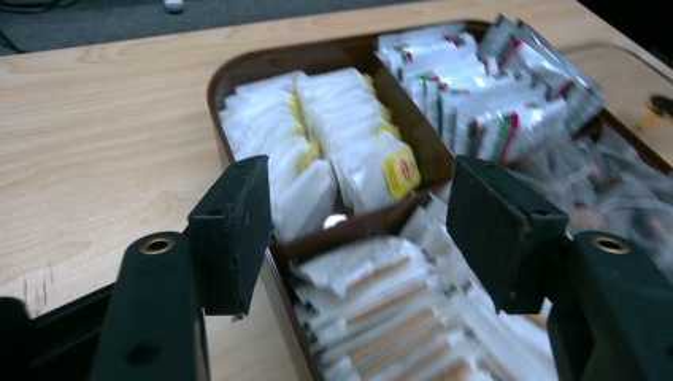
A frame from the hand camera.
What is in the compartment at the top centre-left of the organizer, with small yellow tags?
Tea bags

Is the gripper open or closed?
Open

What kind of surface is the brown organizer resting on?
A light wooden table

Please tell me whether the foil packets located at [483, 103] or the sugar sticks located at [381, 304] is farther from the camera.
the foil packets

